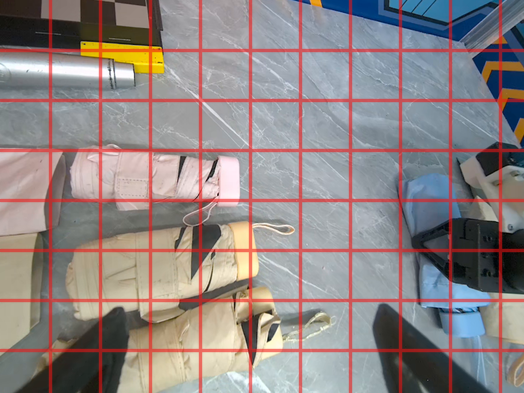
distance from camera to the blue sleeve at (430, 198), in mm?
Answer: 346
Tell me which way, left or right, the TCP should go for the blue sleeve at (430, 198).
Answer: right
